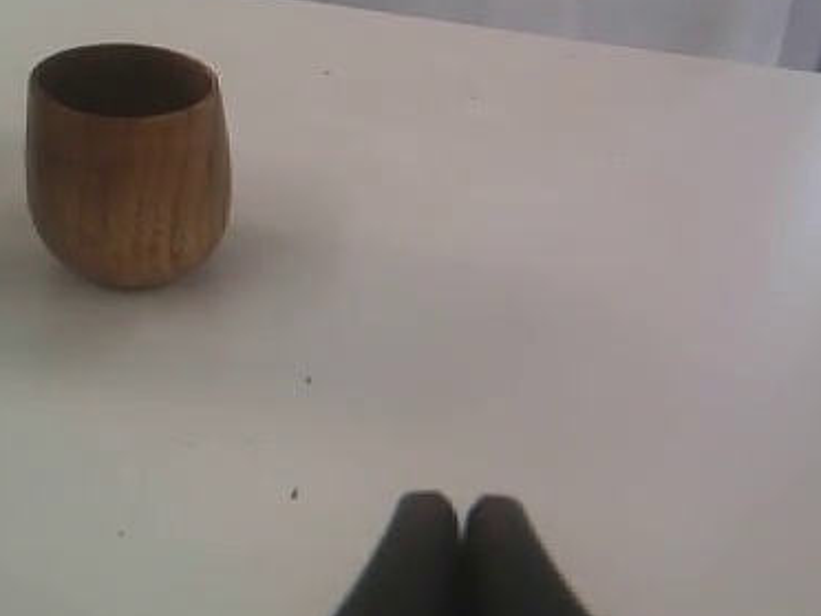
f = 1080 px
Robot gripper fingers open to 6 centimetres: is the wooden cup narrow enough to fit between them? no
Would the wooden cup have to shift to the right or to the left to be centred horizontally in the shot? right
